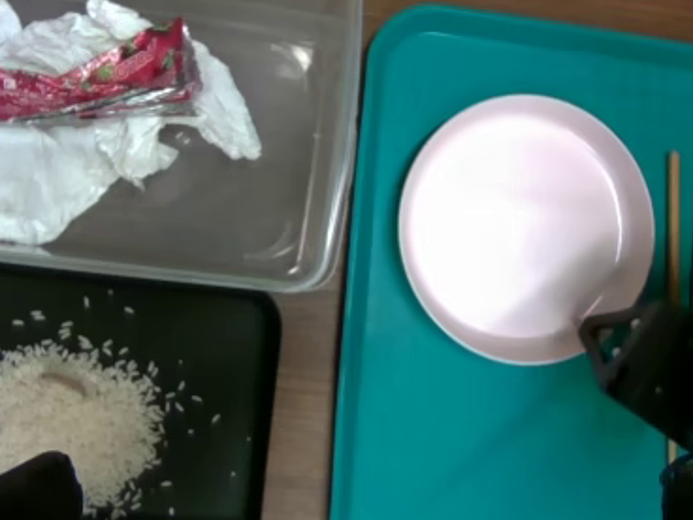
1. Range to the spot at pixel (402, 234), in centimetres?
About 41.5 centimetres from the camera.
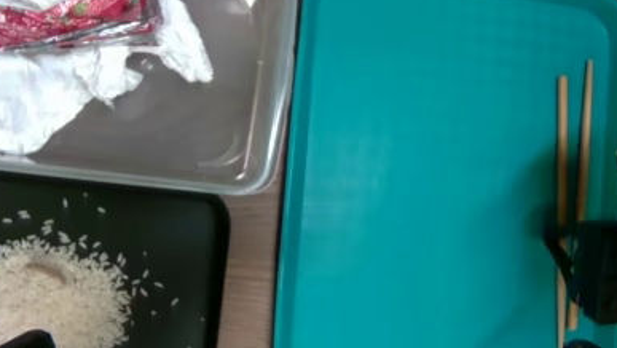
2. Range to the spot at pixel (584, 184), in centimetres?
About 46.3 centimetres from the camera.
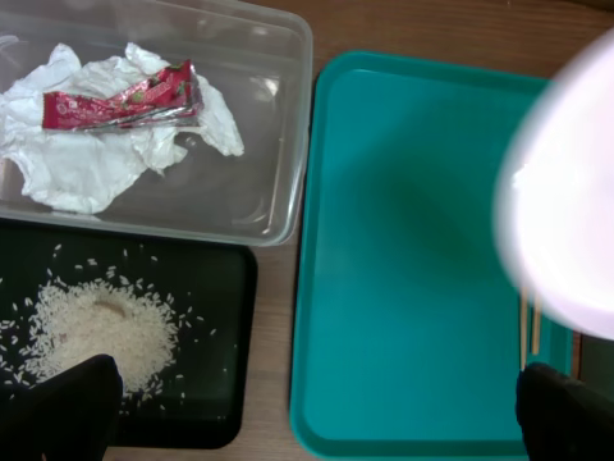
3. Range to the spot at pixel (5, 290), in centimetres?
About 38.9 centimetres from the camera.
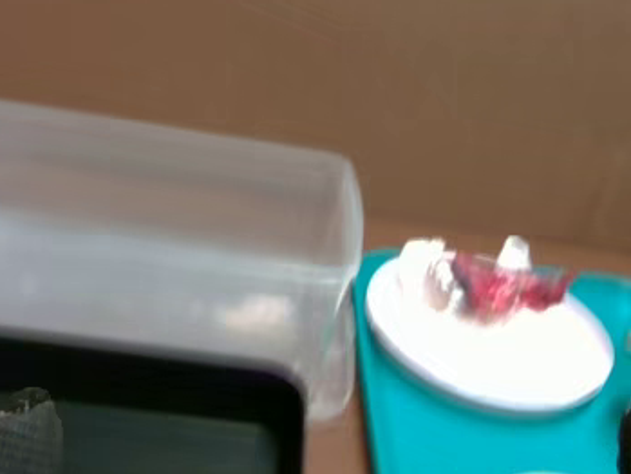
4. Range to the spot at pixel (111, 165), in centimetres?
About 47.5 centimetres from the camera.
